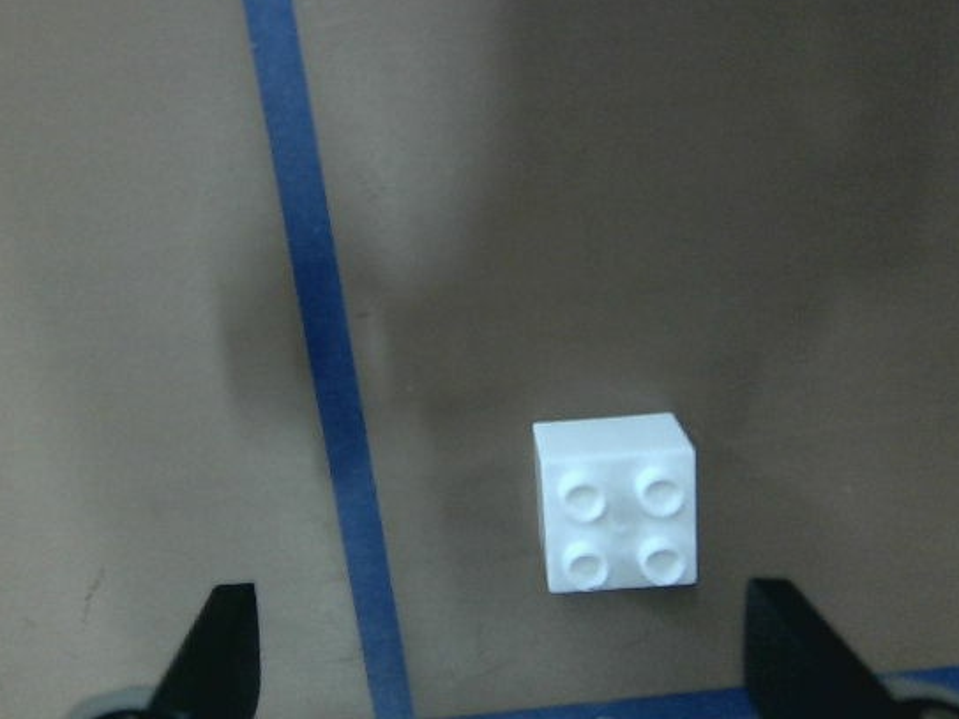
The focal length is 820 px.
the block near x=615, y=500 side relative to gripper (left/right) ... Right
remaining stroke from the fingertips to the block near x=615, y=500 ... 0.8cm
